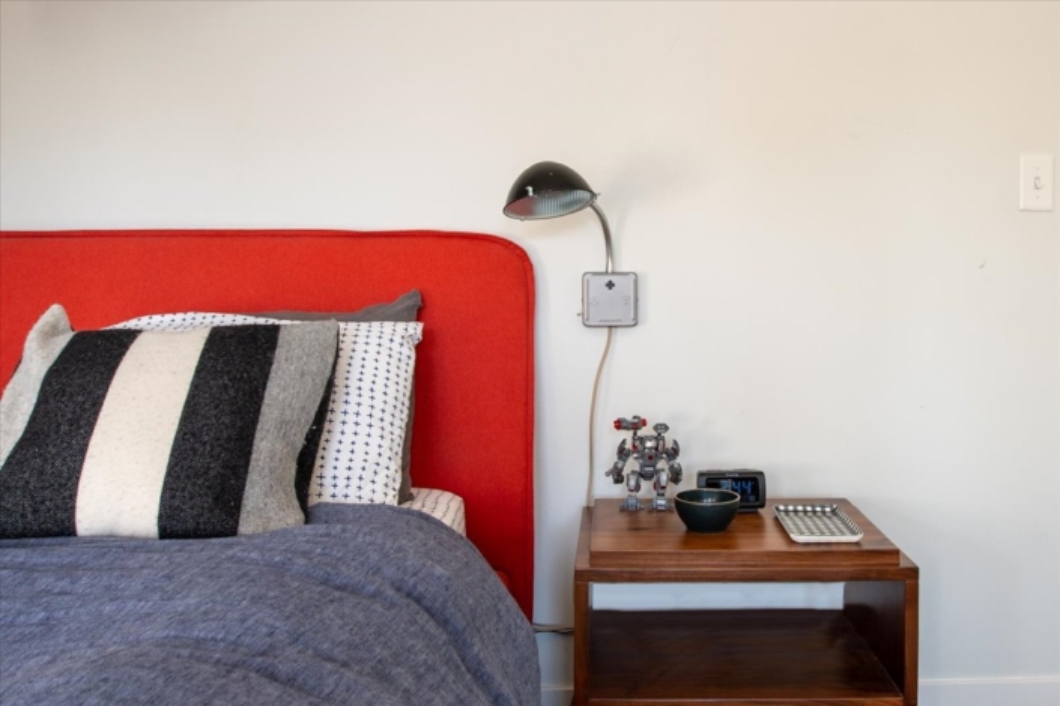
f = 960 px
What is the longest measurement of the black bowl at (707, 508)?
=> I'd put the black bowl at (707, 508) at 0.4 feet.
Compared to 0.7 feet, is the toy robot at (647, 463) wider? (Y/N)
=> N
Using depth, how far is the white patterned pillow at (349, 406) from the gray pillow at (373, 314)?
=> Roughly 0.9 feet.
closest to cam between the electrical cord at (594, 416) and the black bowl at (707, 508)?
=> The black bowl is nearer the lens.
